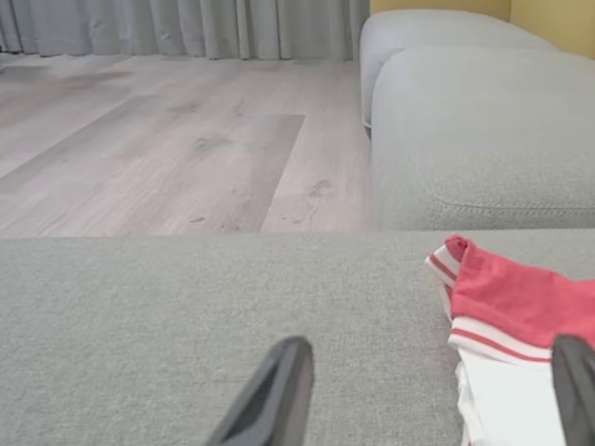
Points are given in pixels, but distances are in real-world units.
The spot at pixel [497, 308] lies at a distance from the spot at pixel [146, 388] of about 15.7 cm.
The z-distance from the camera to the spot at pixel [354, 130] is 222.4 cm.
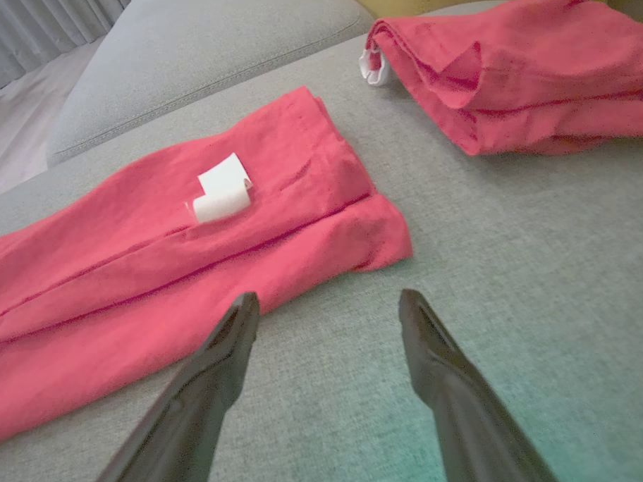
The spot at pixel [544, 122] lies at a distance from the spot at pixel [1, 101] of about 364.0 cm.
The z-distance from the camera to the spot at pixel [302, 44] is 49.4 cm.
